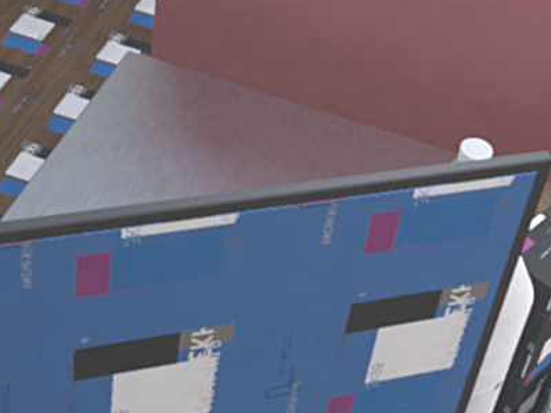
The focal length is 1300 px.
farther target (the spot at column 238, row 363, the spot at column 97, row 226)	spot at column 238, row 363
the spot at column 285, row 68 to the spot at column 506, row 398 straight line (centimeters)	62
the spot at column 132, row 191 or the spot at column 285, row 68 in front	spot at column 132, row 191
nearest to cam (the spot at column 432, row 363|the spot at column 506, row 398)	spot at column 432, row 363
